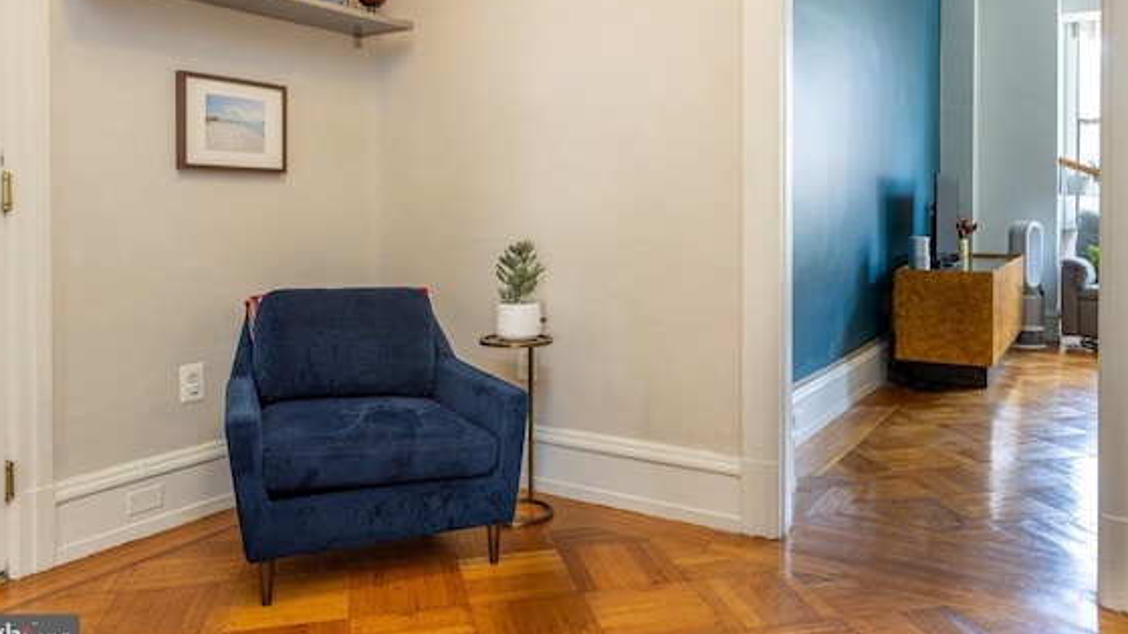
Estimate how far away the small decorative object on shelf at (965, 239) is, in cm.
566.4
